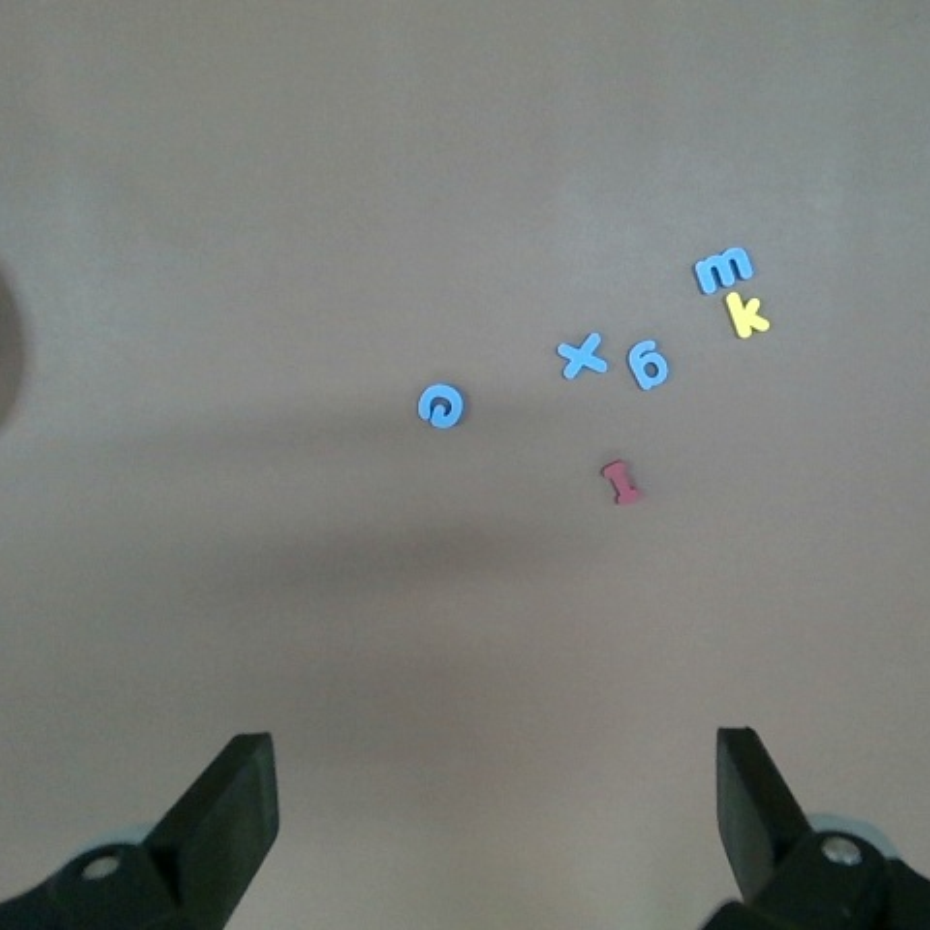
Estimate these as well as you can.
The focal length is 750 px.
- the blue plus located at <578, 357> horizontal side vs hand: Right
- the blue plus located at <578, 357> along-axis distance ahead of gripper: 15.3 in
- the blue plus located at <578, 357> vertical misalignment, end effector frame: Up: 3.7 in
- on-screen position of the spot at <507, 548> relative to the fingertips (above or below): Above
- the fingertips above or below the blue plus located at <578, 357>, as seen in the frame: Below
